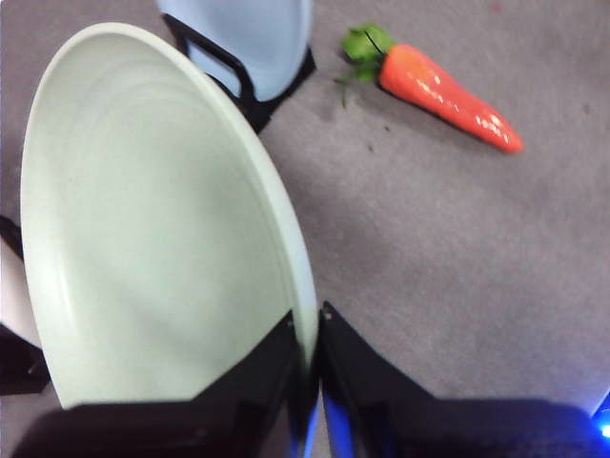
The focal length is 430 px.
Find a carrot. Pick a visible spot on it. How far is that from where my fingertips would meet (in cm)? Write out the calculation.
Where the fingertips would meet: at (311, 317), depth ≈ 13.3 cm
Carrot: at (410, 75), depth ≈ 37.6 cm
Ahead = object depth - fingertip depth = 37.6 - 13.3 = 24.3 cm
Right of the fingertips ≈ 8.5 cm
Down from the fingertips ≈ -16.0 cm
Distance = √(ahead² + right² + down²) = √(24.3² + 8.5² + (-16.0)²) = 30.3 cm
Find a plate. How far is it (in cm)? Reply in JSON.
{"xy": [166, 253], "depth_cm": 18.9}
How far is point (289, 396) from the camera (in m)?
0.093
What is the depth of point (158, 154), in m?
0.177
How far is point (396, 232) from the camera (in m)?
0.369
